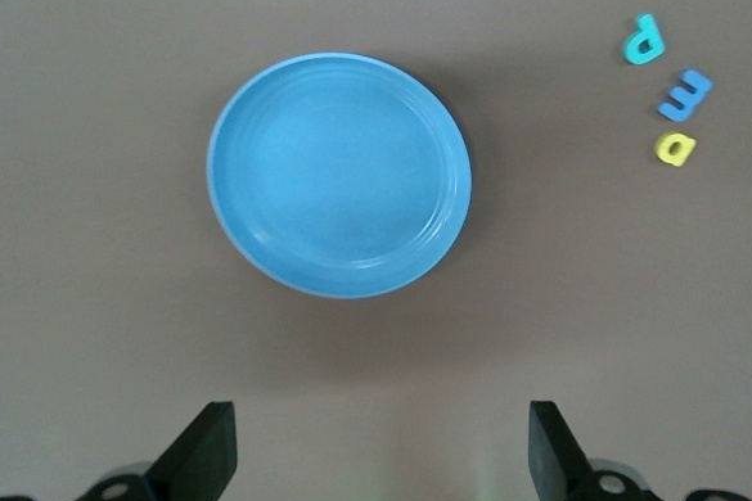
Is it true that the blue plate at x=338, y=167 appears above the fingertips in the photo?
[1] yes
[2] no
[1] yes
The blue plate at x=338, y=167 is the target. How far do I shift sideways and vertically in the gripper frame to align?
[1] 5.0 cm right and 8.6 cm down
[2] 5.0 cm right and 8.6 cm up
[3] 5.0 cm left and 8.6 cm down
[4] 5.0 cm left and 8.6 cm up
[4] 5.0 cm left and 8.6 cm up
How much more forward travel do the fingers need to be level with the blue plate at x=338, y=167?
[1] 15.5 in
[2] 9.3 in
[2] 9.3 in
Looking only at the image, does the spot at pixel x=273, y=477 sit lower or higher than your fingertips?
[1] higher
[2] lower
[2] lower
